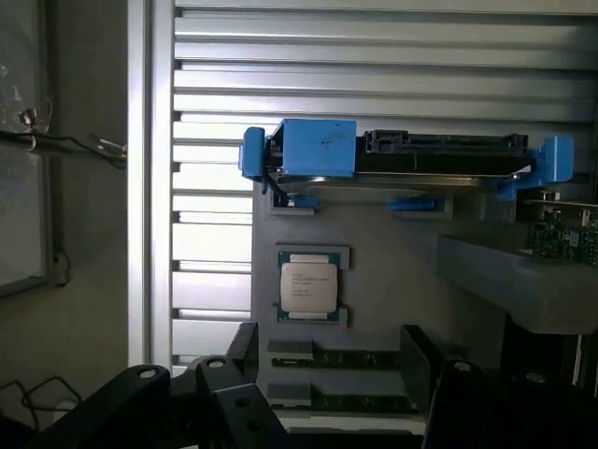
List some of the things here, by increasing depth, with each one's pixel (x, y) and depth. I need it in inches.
- gray plastic block: [541, 296], 5.8 in
- green circuit board: [556, 239], 9.1 in
- gray plastic block: [277, 349], 10.8 in
- gray plastic block: [344, 252], 10.9 in
- gray plastic block: [280, 395], 10.9 in
- green circuit board: [340, 359], 11.0 in
- gray plastic block: [343, 323], 11.0 in
- green circuit board: [321, 401], 11.4 in

